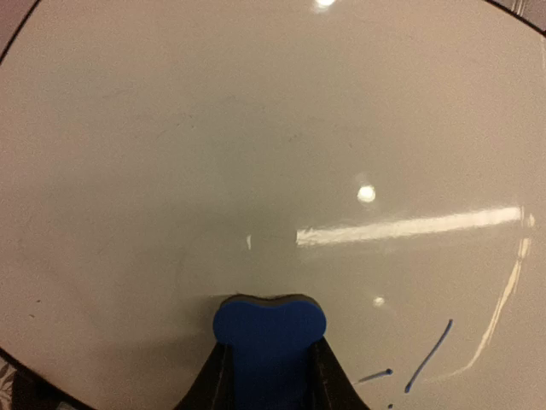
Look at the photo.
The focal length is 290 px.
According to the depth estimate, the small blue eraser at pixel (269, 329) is 8.3 centimetres from the camera.
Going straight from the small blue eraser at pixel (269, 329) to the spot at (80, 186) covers 9.5 centimetres.
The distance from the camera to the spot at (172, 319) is 10.6 centimetres.
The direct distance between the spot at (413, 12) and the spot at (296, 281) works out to 14.6 centimetres.
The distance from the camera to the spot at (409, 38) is 11.8 centimetres.
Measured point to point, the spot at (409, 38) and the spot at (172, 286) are 15.6 centimetres apart.
